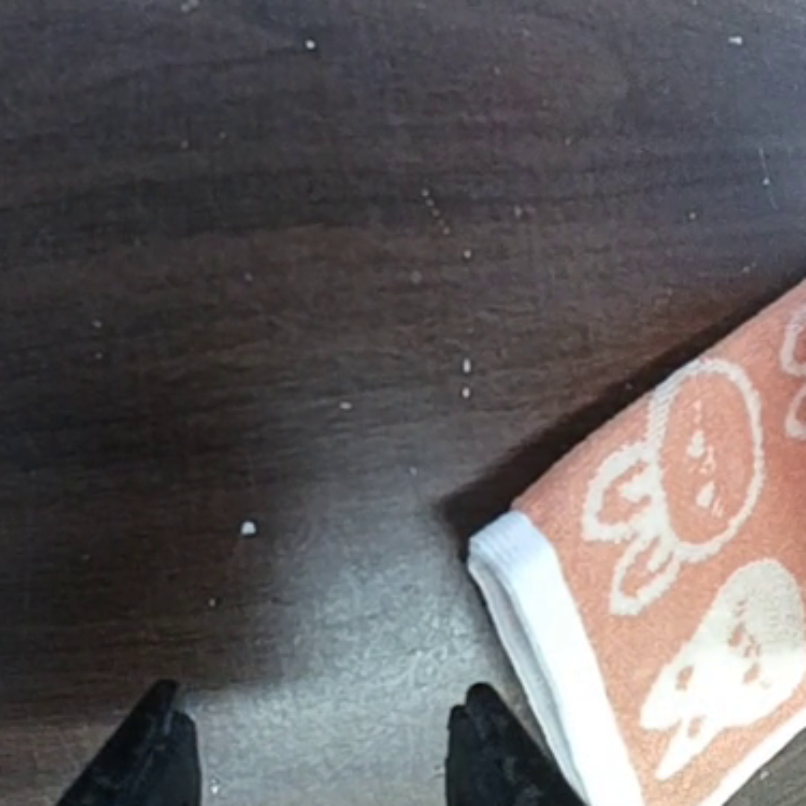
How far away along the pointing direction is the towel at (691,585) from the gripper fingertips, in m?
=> 0.056 m
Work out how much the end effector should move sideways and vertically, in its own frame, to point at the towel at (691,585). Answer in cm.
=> Right: 9.2 cm and down: 3.3 cm
